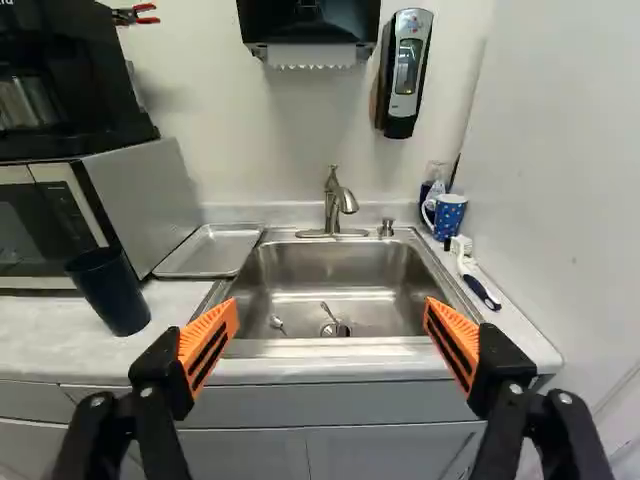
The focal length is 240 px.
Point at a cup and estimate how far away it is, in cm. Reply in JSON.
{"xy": [113, 294], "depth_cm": 43.7}
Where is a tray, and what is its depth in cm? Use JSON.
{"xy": [211, 253], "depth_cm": 75.7}
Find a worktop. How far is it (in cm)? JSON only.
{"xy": [192, 298], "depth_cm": 58.2}
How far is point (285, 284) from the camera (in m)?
0.880
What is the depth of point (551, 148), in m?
0.447
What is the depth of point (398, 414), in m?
0.496
